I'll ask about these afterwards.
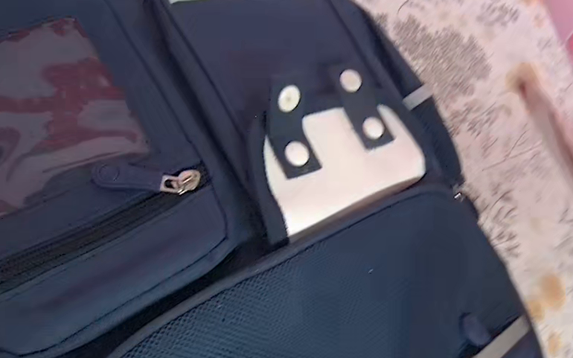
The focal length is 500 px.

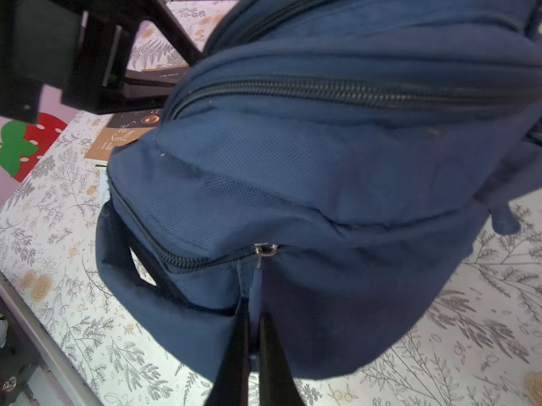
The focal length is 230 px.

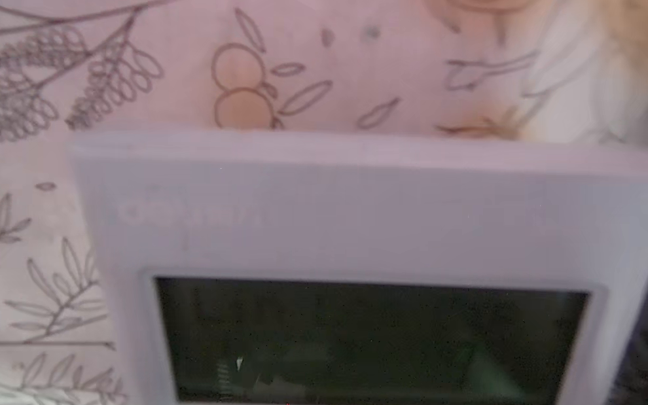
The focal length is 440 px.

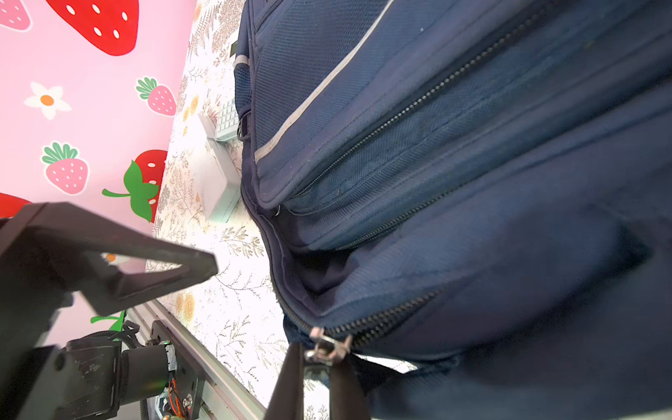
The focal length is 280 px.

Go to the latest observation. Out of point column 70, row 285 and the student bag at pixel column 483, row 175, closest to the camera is the student bag at pixel column 483, row 175.
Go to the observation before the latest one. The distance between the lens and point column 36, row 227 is three inches.
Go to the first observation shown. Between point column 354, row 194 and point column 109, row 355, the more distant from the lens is point column 354, row 194.
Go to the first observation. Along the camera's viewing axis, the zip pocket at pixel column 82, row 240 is ten inches out.
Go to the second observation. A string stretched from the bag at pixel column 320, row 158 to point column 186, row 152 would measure two inches.
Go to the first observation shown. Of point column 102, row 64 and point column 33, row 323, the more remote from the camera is point column 102, row 64.
